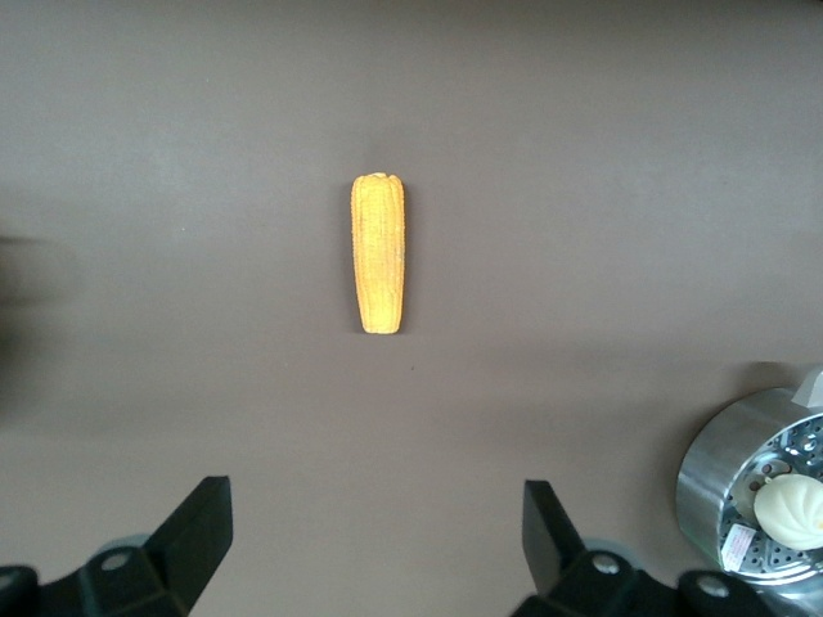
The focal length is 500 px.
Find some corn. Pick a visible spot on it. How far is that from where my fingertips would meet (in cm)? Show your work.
Where the fingertips would meet: at (382, 491), depth ≈ 16.4 cm
Corn: at (378, 225), depth ≈ 46.7 cm
Forward = object depth - fingertip depth = 46.7 - 16.4 = 30.3 cm
Right of the fingertips ≈ -2.3 cm
Down from the fingertips ≈ -13.9 cm
Distance = sqrt(forward^2 + right^2 + down^2) = sqrt(30.3^2 + (-2.3)^2 + (-13.9)^2) = 33.4 cm
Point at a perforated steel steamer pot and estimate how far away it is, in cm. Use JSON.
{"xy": [767, 436], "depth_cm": 48.6}
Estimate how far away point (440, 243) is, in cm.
51.7
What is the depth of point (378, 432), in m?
0.543
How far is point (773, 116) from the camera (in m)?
0.510
